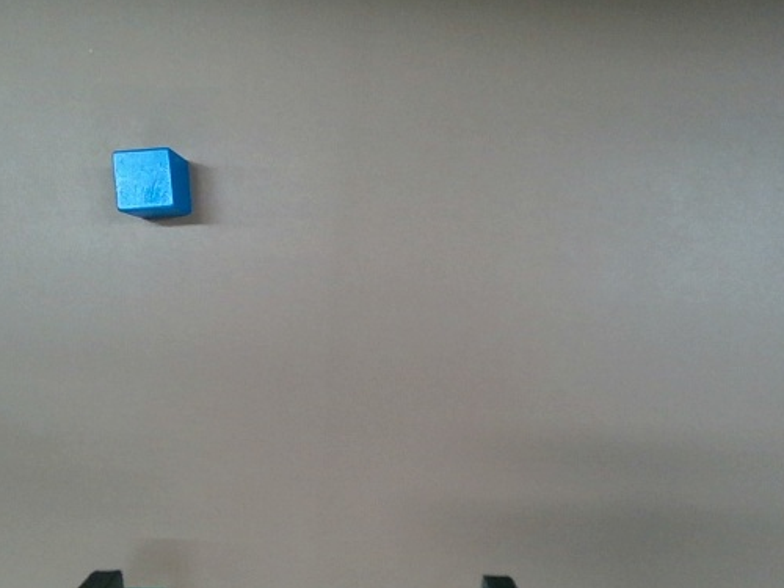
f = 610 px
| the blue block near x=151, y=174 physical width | 60 mm. |
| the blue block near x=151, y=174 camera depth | 500 mm. |
